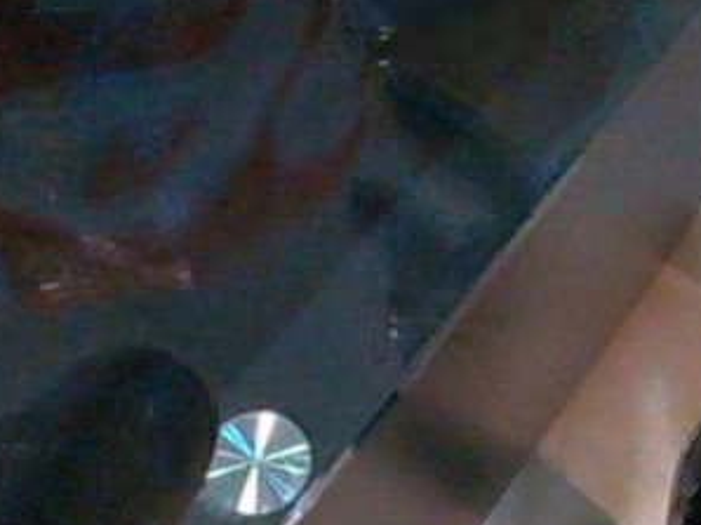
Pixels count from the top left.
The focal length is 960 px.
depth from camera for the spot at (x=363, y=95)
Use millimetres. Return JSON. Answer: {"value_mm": 293}
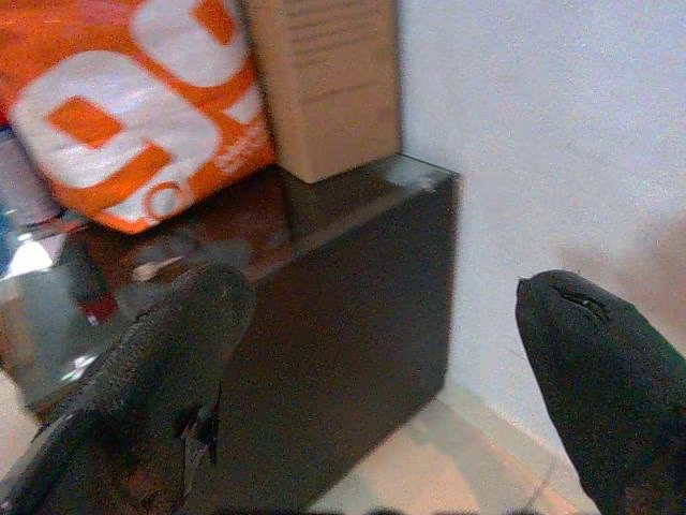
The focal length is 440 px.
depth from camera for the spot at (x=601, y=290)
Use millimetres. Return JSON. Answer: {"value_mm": 84}
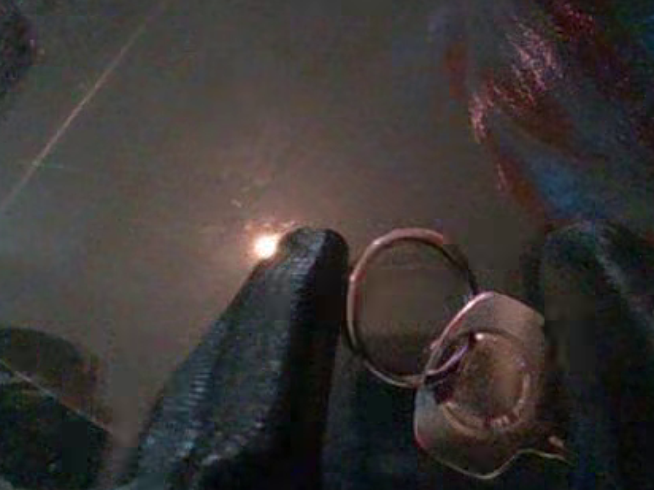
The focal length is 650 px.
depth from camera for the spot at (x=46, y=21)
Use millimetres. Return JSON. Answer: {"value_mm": 153}
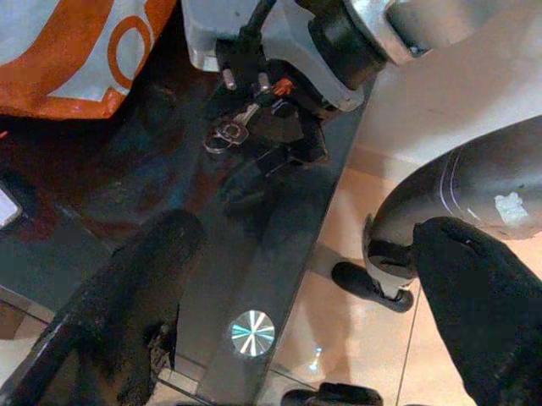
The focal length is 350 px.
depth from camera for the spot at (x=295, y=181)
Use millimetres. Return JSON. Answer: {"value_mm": 262}
